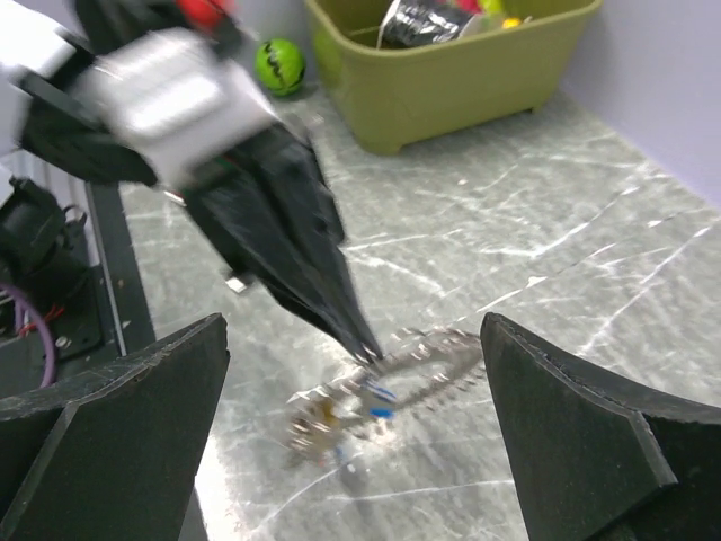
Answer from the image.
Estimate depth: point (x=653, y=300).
0.506 meters.
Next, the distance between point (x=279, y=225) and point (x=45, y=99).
0.162 meters.
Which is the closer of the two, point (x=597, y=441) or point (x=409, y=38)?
Point (x=597, y=441).
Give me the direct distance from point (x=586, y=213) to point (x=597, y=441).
0.576 meters.
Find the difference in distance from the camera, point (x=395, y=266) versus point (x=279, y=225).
0.324 meters.
